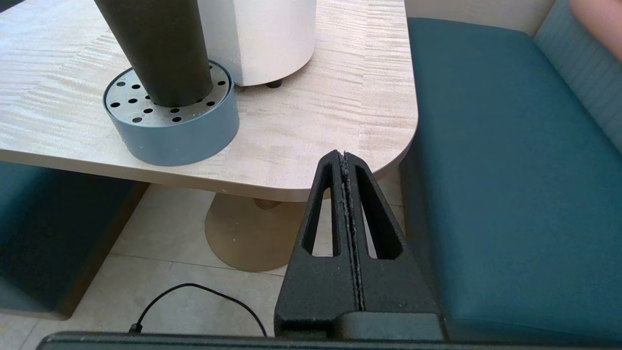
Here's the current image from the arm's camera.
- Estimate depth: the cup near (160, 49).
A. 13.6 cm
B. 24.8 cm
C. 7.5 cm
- B
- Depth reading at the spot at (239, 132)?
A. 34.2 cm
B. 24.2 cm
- A
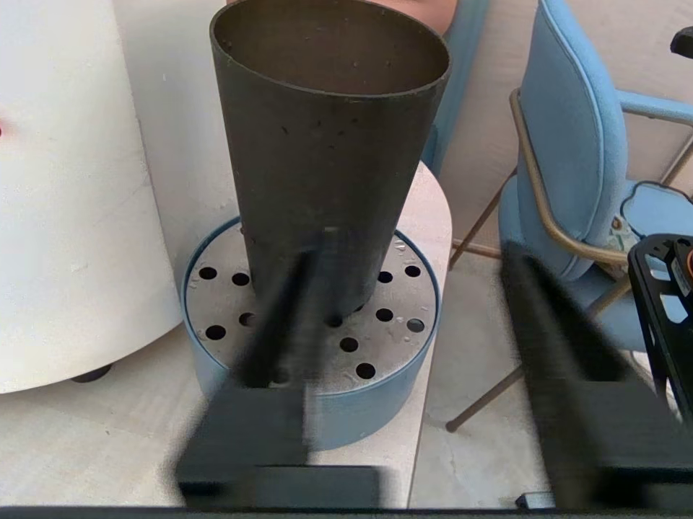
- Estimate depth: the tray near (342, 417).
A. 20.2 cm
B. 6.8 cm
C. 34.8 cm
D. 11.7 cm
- A
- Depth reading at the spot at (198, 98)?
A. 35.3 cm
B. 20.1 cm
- B
